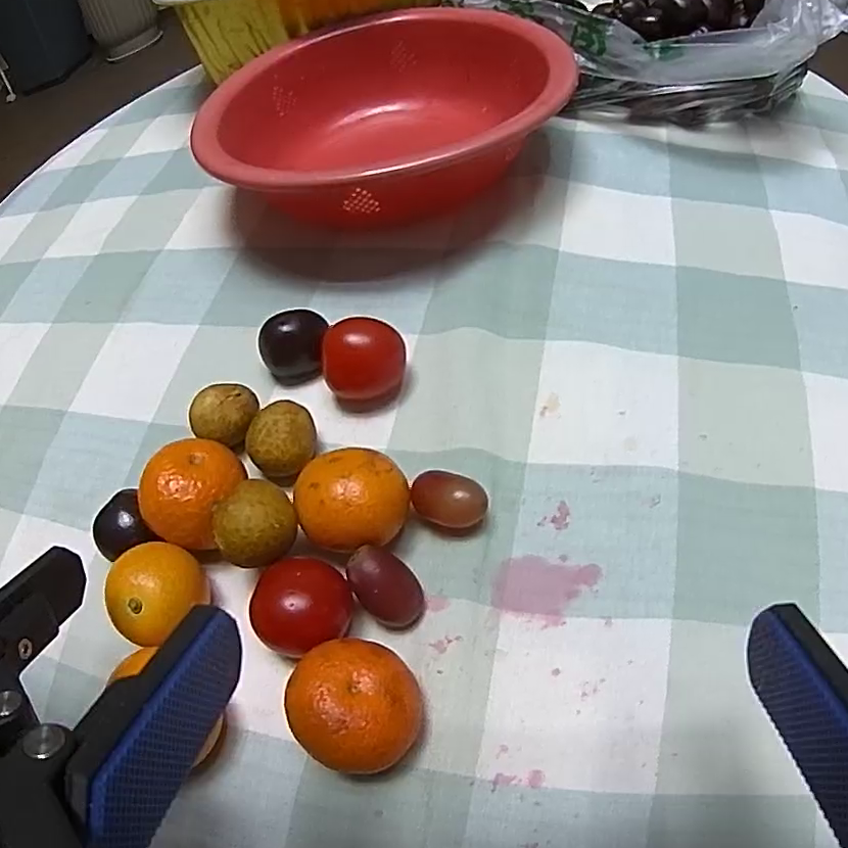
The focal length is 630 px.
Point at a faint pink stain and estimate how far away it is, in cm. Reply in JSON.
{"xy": [532, 587], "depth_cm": 19.5}
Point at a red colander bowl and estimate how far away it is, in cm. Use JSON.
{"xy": [368, 122], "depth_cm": 34.5}
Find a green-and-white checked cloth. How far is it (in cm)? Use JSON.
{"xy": [725, 371], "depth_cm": 23.6}
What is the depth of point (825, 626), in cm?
17.9
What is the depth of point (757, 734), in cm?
16.3
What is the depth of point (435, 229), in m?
0.288
